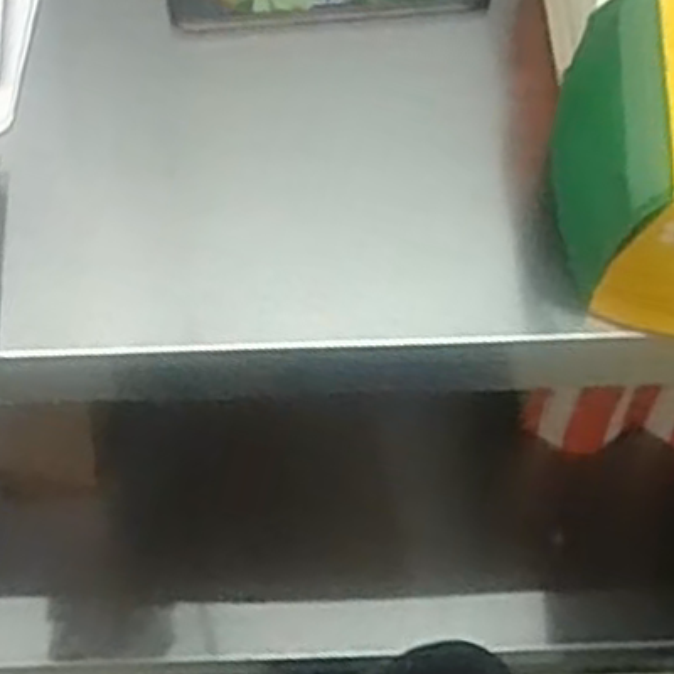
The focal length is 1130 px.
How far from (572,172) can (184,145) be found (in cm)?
21.0

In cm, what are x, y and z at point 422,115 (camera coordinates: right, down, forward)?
(4.3, -11.4, 57.7)

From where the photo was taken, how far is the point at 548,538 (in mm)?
1137

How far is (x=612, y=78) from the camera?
430mm

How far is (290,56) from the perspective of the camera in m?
0.566

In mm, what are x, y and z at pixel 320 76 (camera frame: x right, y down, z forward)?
(-8, -134, 571)

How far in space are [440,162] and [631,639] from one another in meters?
0.652

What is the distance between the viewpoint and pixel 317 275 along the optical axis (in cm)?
60.0

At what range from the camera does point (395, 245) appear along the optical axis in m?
0.594

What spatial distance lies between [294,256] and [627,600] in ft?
2.054

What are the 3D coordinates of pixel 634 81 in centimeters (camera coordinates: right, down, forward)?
(10.7, -9.3, 41.3)

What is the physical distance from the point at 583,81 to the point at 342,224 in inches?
6.81

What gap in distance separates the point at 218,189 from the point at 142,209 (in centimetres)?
4.1

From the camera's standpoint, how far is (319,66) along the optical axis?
56.9 centimetres

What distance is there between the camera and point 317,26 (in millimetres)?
559

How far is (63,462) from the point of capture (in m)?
1.035

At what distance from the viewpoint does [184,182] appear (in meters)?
0.584

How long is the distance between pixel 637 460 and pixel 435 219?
59.4 centimetres
